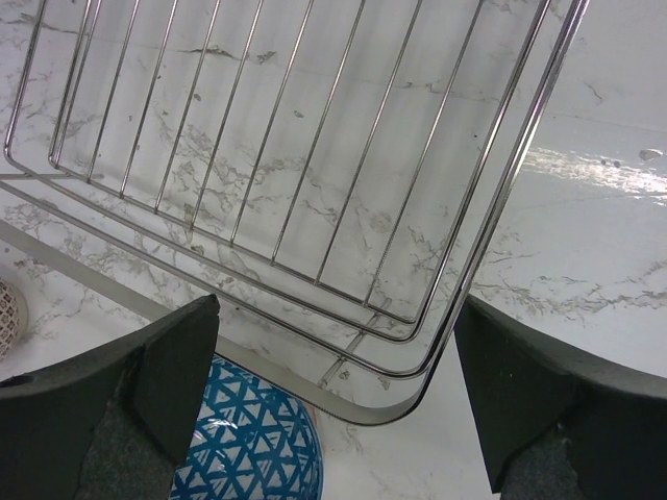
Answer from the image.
<question>Depth estimate for pixel 423,248, please. Tell me briefly.</question>
<answer>It's 23.4 centimetres away.</answer>
<question>Less than 30 centimetres between the lens and pixel 528,28?</question>
<answer>Yes.</answer>
<question>What's the camera depth reading for pixel 226,132? Tell me briefly.</question>
<answer>Close to 27.3 centimetres.</answer>
<question>Check whether the distance from the camera to pixel 397,455 exceeds 30 centimetres.</question>
<answer>No.</answer>
<question>Could you estimate how far pixel 425,256 is from the camera? Tell me briefly.</question>
<answer>I'd estimate 23.3 centimetres.</answer>
<question>Taking depth into account, what's the distance between pixel 423,248 and pixel 397,455? Tell me briefly.</question>
<answer>Around 12.3 centimetres.</answer>
<question>I'd like the distance from the camera to pixel 425,438. Tell me briefly.</question>
<answer>About 23.5 centimetres from the camera.</answer>
